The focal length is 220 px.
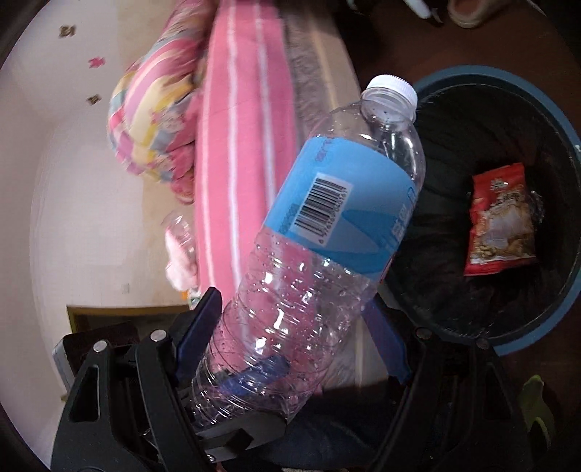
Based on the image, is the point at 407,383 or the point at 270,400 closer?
the point at 407,383

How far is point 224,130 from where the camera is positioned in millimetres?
350

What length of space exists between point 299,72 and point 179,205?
1.86 meters

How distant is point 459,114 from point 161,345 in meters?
0.33

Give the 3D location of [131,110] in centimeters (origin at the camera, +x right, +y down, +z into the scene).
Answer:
(-51.7, -39.6, 50.8)

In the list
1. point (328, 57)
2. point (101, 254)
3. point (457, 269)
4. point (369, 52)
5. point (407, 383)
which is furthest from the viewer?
point (101, 254)

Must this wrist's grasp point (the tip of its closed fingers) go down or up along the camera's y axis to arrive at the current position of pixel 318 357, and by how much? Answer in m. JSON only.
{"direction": "down", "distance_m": 0.021}

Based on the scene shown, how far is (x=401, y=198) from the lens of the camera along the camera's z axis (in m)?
0.09

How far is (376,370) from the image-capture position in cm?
33.4

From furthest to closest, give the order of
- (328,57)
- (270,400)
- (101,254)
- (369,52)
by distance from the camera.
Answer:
(101,254), (369,52), (328,57), (270,400)

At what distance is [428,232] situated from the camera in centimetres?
29.1

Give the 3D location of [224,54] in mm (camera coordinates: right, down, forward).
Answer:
(-144, -386, 356)

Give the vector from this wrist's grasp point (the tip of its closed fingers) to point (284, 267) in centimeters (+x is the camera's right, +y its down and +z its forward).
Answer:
(-0.4, -2.2, -3.8)

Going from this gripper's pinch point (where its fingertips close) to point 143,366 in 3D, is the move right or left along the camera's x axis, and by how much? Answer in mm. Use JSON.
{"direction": "left", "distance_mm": 50}

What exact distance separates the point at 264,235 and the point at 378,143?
0.07m

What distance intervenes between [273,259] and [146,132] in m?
0.74

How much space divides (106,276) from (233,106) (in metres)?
2.11

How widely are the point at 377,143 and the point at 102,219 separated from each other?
235.0cm

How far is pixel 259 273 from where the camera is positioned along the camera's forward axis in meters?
0.10

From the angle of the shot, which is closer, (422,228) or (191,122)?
(422,228)

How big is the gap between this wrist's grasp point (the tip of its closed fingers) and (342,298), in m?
0.04

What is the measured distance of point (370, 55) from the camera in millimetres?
543

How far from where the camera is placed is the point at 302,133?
0.36 meters

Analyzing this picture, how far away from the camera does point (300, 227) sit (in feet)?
0.30

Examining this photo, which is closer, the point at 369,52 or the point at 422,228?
the point at 422,228

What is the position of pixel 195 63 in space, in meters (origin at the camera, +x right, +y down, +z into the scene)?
(-0.305, -0.538, 0.515)

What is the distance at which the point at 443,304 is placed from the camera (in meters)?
0.21
